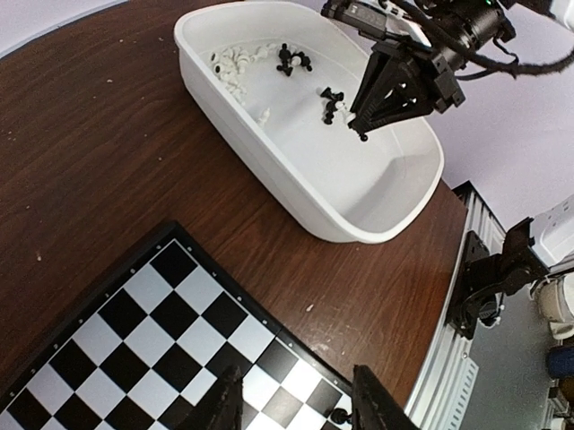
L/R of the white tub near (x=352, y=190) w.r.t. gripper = right
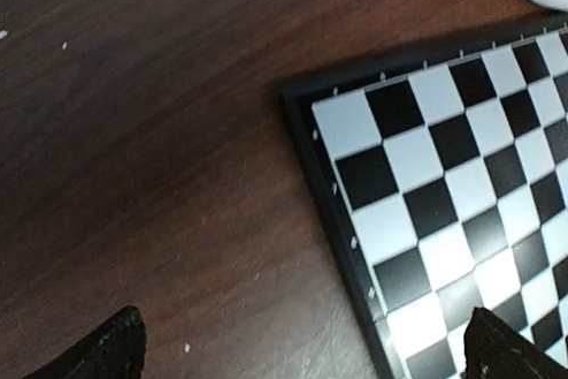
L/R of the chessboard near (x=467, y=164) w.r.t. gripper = right
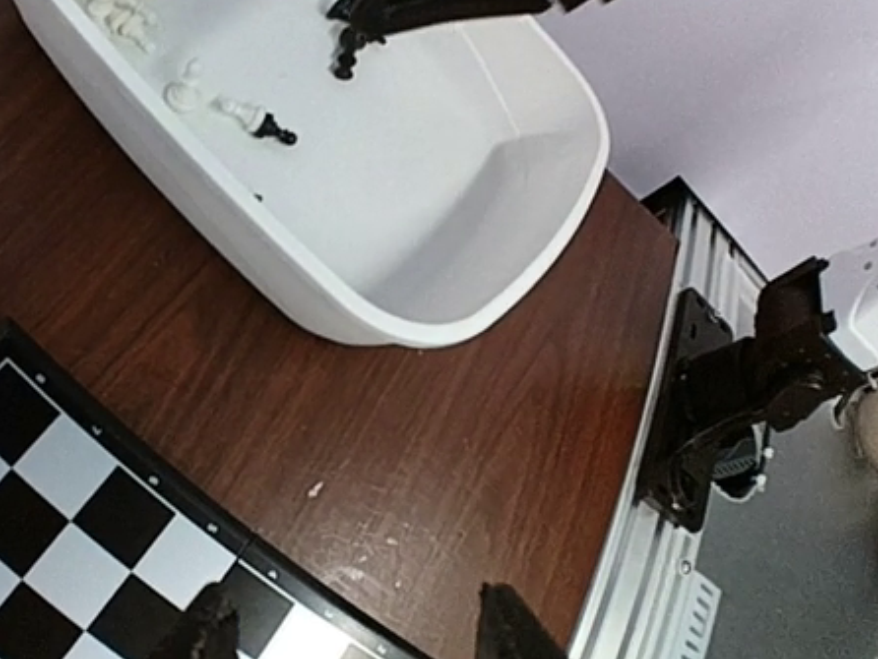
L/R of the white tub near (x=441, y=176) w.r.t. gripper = right
